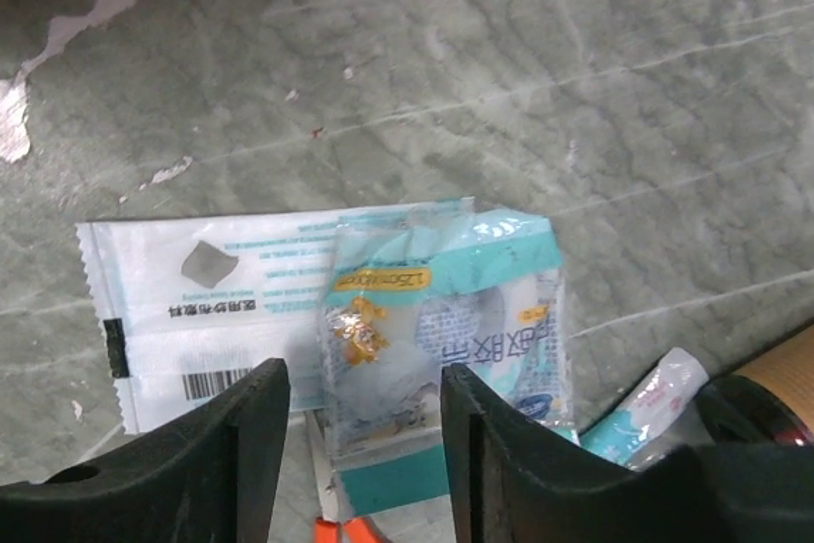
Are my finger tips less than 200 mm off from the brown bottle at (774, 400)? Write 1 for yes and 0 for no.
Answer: 1
